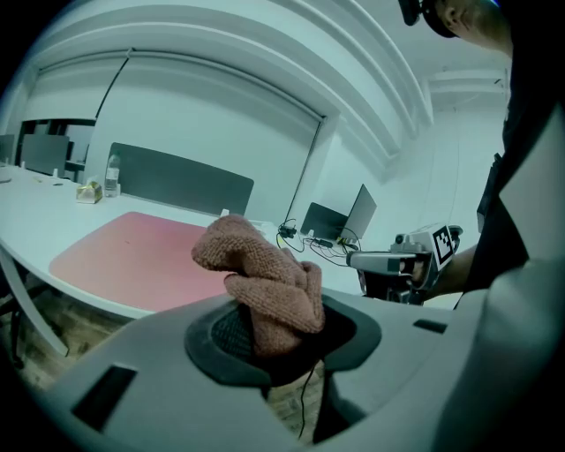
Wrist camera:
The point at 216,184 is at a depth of 612 mm.
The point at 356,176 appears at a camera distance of 1159 mm.
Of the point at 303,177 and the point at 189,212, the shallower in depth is the point at 189,212.
